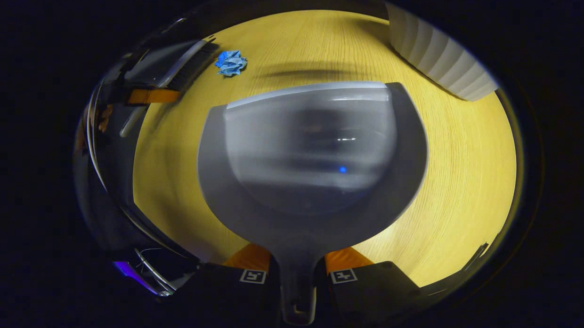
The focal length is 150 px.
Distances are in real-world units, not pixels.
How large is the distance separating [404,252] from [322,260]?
11.2 centimetres

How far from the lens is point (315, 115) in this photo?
13.5 centimetres

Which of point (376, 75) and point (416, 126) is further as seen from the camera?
point (376, 75)

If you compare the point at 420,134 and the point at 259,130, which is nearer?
the point at 420,134

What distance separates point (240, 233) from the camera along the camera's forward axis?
10.8 cm

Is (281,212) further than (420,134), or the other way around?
(281,212)

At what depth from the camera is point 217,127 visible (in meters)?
0.145

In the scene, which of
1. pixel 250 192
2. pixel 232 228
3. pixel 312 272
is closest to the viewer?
pixel 312 272

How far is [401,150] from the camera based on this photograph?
0.106 m

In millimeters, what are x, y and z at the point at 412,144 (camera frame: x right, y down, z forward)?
(97, -18, 92)

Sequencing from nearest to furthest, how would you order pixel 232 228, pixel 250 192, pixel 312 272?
pixel 312 272, pixel 232 228, pixel 250 192

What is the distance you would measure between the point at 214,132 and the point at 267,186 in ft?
0.283

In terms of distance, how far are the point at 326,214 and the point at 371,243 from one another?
2.43 inches

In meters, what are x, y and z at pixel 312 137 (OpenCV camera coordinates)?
(0.019, -0.029, 0.138)

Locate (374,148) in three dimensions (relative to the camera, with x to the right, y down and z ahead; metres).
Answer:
(0.078, -0.017, 0.127)

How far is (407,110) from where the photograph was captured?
0.307 feet

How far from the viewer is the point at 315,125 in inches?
5.38

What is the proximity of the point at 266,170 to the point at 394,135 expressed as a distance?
0.435 feet

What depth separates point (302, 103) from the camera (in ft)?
0.444

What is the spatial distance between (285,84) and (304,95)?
0.038 meters

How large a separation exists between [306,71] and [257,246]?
0.210 meters

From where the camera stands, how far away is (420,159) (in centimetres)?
7.9

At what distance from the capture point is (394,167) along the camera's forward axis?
111mm
